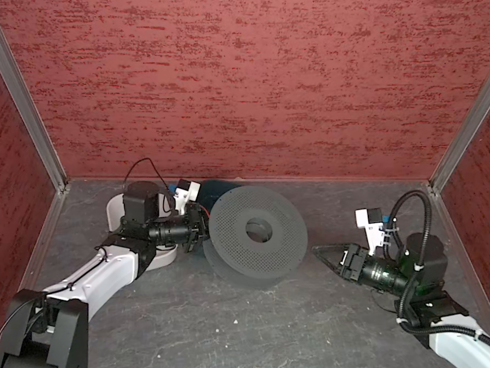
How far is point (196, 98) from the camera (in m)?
1.040
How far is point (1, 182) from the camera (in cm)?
96.9
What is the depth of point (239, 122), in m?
1.098
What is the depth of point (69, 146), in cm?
117.8
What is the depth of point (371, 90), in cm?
101.7
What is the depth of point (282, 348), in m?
0.910
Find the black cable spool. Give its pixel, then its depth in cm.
(256, 242), 74.4 cm
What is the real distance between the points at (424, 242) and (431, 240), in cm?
5.7
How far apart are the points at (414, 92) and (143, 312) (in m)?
0.885
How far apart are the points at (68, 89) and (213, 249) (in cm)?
63.3
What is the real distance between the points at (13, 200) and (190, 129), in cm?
50.3
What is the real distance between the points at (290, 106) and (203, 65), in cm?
25.3
